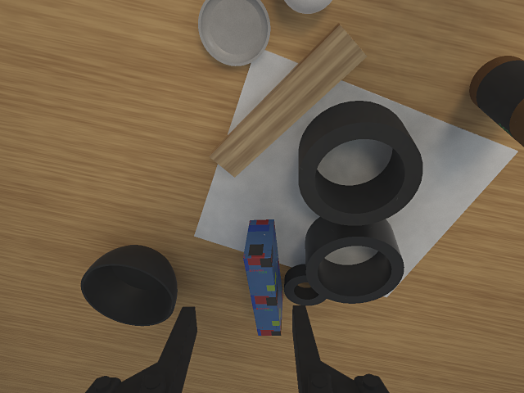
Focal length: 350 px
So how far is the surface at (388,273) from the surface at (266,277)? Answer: 130 millimeters
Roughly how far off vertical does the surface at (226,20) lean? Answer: 90 deg
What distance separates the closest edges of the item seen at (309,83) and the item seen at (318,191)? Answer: 13 millimeters
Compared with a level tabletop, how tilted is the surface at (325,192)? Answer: 90 deg
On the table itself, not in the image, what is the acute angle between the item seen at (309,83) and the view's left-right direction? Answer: 47 deg
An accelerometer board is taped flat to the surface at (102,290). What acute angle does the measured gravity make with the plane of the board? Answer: 16 deg
